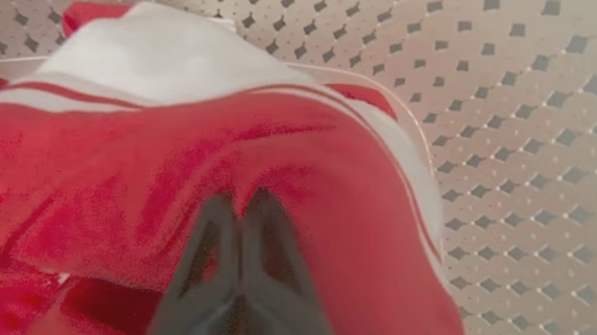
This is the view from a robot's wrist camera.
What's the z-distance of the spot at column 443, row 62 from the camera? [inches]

8.9

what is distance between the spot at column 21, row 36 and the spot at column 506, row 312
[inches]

8.8

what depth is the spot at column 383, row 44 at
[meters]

0.231

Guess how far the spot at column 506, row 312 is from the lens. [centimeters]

23.5

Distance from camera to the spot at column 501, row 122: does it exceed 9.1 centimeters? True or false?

True.

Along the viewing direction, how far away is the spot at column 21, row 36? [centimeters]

21.7

